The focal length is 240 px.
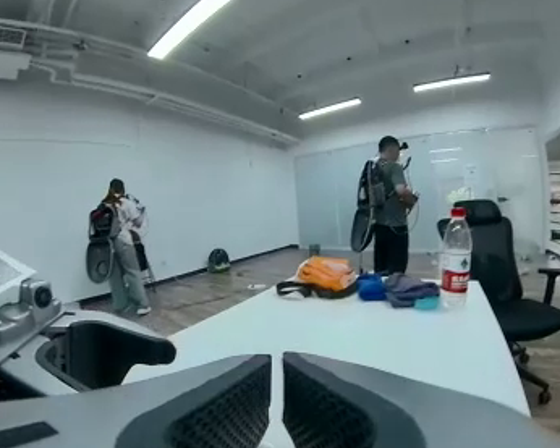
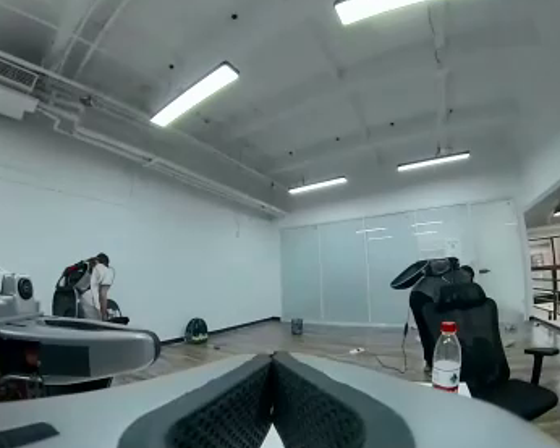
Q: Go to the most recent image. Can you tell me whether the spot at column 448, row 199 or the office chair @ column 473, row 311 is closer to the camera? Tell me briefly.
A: The office chair @ column 473, row 311 is nearer the lens.
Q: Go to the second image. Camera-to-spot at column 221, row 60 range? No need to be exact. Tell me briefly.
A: Maybe 2.8 m.
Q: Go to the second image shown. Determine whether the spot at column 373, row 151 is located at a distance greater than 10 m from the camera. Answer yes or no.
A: No.
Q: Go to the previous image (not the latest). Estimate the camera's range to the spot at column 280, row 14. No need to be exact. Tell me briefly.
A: I'd say 2.9 m.
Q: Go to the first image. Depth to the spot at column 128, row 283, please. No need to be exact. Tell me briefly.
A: Approximately 2.4 m.
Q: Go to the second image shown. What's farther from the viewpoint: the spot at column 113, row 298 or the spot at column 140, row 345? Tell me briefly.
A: The spot at column 113, row 298, by depth.
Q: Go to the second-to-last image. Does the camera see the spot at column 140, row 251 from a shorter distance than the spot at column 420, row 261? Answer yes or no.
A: Yes.
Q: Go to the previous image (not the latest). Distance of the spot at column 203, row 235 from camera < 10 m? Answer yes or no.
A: Yes.
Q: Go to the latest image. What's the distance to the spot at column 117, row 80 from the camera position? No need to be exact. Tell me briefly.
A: Maybe 2.8 m.
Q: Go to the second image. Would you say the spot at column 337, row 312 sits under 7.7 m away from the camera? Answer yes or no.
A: Yes.
